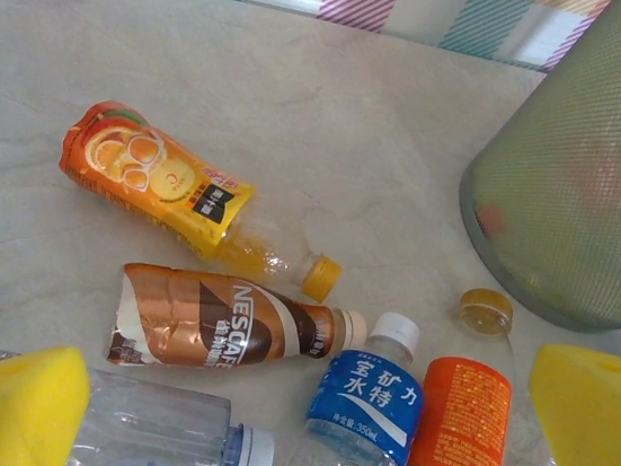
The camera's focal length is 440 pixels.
If a card slides sideways across the lens and the blue-labelled bottle at pixel <364, 410> is still visible after the orange juice bottle at pixel <122, 158> is hidden, which side did the card come from, left or right? left
If the aim is to nudge the blue-labelled bottle at pixel <364, 410> so it ends up further from the orange juice bottle at pixel <122, 158>, should the gripper contact the blue-labelled bottle at pixel <364, 410> on its right or left side from the camera's perspective? left
If this image loads line by line from the top down, which of the orange juice bottle at pixel <122, 158> or the blue-labelled bottle at pixel <364, 410> appears on screen first? the orange juice bottle
